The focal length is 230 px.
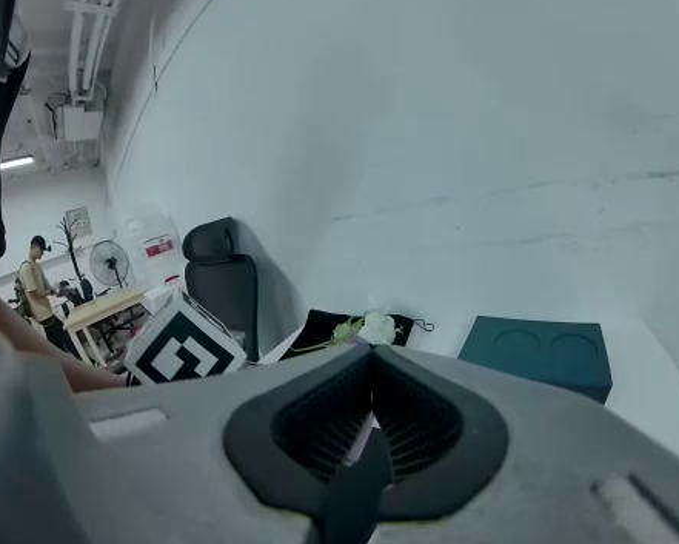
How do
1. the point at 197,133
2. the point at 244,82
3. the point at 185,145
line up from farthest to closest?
the point at 185,145, the point at 197,133, the point at 244,82

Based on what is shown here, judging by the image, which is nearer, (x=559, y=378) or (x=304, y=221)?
(x=559, y=378)

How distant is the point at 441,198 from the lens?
1.428ft

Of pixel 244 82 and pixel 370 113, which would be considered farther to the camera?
pixel 244 82

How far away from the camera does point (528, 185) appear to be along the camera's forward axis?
327 mm

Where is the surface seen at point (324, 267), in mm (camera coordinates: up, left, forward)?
(13, 46, 702)

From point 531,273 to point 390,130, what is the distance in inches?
17.15

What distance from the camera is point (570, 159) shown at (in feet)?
0.858

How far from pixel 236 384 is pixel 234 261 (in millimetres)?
849

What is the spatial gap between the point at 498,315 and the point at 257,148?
2.745 feet

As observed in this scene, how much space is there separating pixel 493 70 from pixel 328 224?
1.735ft

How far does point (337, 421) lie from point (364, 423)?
26mm

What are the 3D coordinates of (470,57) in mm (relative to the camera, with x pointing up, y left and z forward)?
(401, -237, 281)

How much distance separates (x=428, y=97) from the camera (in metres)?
0.361

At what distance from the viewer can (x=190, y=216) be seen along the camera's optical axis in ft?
3.795

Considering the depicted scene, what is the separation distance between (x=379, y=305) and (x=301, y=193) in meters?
0.388

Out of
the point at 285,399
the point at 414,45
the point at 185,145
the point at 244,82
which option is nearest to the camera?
the point at 285,399

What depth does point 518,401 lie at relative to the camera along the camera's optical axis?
0.057 m

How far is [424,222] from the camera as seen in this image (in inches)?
18.83

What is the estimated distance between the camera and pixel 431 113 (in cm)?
37.2

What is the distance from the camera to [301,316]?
0.871m

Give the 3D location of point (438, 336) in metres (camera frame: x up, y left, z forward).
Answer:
(-0.162, -0.232, 0.528)

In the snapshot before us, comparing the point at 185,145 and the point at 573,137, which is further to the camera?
the point at 185,145
